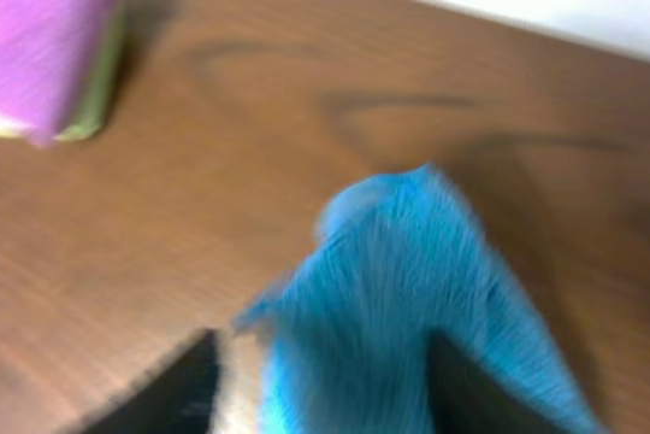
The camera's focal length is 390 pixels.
The lateral and vertical move bringing the gripper in line with the purple cloth at 13,44 is 18.9 centimetres to the left and 6.8 centimetres up.
The axial distance from the jaws to the purple cloth at 13,44 is 18.9 centimetres.
